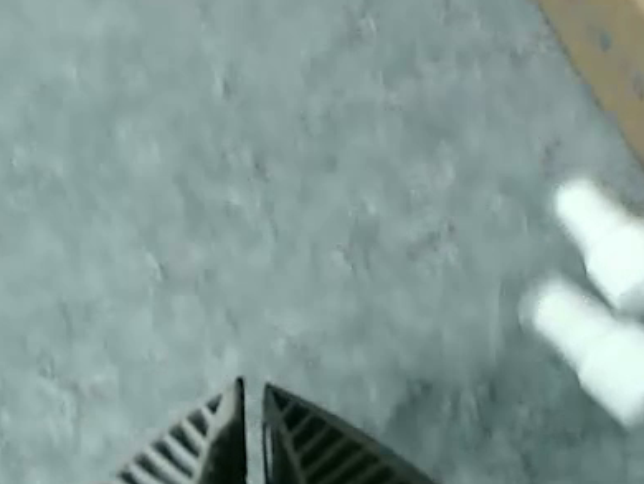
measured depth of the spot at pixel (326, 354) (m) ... 0.21
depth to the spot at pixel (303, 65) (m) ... 0.28
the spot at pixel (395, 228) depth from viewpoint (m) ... 0.23
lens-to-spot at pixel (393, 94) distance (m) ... 0.26
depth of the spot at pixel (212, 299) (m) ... 0.23
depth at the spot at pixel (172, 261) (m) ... 0.24
